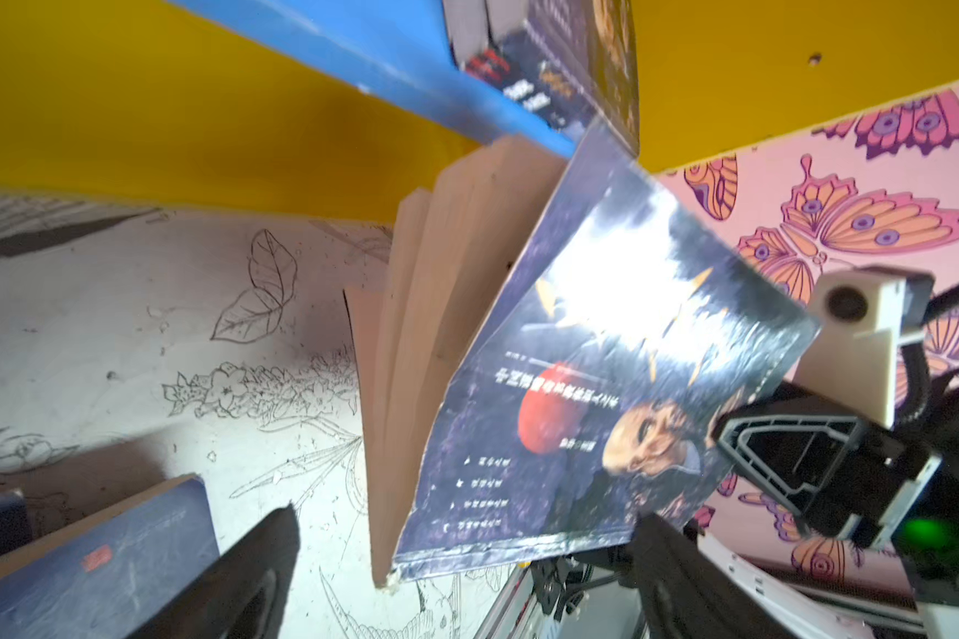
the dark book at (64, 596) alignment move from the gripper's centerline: Left: 0.125m / down: 0.038m.
